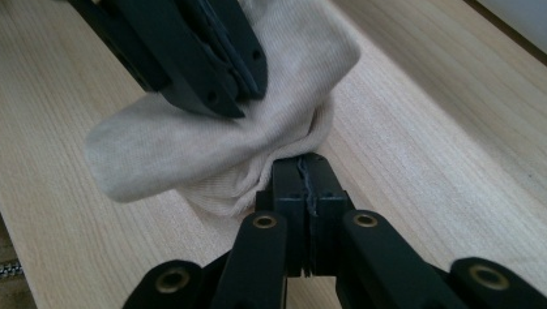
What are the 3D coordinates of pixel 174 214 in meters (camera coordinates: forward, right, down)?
(0.114, -0.040, 0.024)

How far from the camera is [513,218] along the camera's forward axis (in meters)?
0.102

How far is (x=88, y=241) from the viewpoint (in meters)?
0.114

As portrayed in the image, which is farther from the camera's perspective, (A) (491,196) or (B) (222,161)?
(A) (491,196)

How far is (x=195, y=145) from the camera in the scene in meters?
0.079

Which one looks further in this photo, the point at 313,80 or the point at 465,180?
the point at 465,180

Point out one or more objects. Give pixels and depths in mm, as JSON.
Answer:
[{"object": "cloth", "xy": [212, 141], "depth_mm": 79}, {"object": "desk", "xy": [453, 129], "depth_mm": 113}]

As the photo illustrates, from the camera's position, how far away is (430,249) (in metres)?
0.102

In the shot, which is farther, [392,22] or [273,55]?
[392,22]

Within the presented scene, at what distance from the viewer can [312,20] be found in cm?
7.1

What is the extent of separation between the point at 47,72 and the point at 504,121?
0.680 feet

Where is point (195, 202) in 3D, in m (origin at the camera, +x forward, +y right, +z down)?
(0.111, -0.031, 0.019)

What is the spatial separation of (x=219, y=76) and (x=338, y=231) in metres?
0.047

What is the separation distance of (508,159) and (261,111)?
98mm

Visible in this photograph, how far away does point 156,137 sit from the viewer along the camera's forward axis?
7.9 cm

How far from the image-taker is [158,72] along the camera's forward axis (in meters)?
0.067

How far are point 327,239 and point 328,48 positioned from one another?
47mm

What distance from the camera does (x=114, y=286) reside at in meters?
0.108
